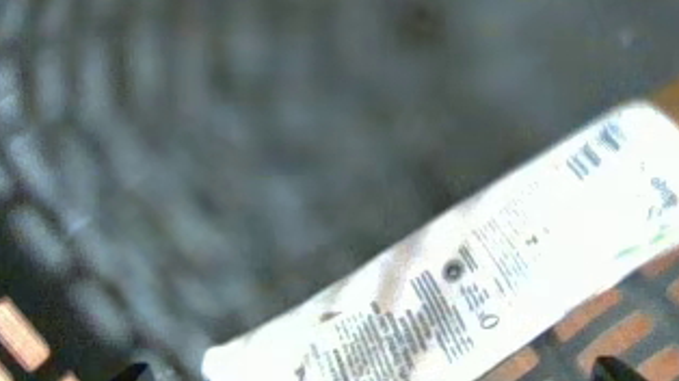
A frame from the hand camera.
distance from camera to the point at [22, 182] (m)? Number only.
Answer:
0.268
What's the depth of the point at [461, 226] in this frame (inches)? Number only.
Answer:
9.7
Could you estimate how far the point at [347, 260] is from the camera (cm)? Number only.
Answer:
26.7
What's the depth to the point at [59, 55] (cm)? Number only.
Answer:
26.3
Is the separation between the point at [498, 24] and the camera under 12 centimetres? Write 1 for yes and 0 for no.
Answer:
0
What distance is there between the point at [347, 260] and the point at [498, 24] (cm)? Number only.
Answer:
10.4
